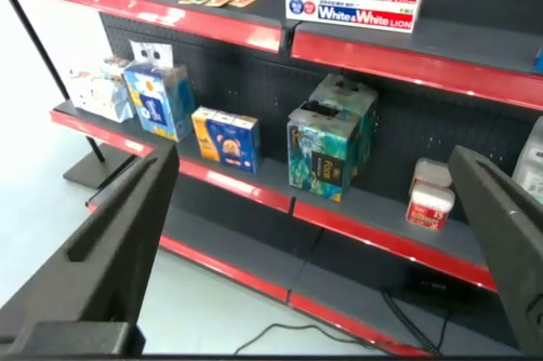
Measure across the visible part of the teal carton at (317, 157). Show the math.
True span ~ 19.4 cm
Opposite edges: (309, 192), (329, 107)
Span in the image = sqrt((329 - 309)**2 + (192 - 107)**2) = 87 px
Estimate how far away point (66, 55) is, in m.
2.00
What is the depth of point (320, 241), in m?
1.13
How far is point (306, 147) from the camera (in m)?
0.73
